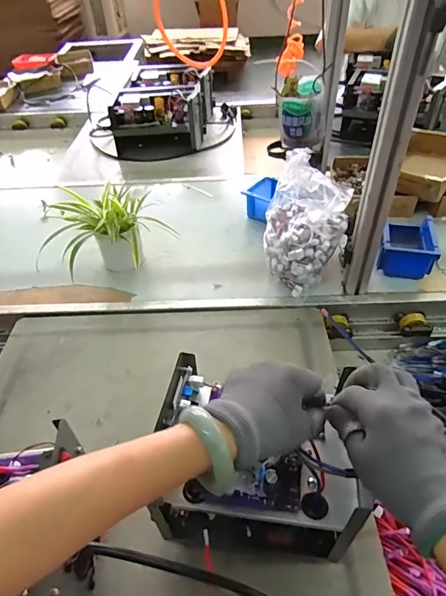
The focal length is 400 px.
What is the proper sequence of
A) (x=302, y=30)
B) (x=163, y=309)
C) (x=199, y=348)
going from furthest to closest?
(x=302, y=30) → (x=163, y=309) → (x=199, y=348)

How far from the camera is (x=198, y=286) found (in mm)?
825

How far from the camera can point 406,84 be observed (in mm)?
520

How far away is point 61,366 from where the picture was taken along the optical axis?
2.305 ft

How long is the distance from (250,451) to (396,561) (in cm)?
35.6

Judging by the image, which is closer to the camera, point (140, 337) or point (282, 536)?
point (282, 536)

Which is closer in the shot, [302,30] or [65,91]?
[302,30]

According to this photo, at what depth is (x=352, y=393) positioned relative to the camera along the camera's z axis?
364 millimetres

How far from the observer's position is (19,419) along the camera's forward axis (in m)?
0.63

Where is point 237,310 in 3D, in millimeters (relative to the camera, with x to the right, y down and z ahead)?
(29, 25, 773)

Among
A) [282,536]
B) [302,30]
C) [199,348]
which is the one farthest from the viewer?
[302,30]

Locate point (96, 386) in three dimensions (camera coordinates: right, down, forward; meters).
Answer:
(-0.213, 0.148, 0.668)

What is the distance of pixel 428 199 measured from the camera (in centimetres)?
91.2

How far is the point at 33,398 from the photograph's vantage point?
65.8 cm

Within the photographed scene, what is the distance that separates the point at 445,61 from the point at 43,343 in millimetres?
1722

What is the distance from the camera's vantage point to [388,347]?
77.5 centimetres

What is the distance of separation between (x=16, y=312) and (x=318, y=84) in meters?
0.69

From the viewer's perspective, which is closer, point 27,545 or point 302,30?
point 27,545

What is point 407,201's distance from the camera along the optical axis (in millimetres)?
908

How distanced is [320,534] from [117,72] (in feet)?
7.52

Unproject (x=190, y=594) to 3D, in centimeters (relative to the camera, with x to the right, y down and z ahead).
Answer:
(-3.7, 33.7, 45.3)

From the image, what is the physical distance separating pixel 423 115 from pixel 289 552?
1.21 metres

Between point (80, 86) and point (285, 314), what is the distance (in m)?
1.65
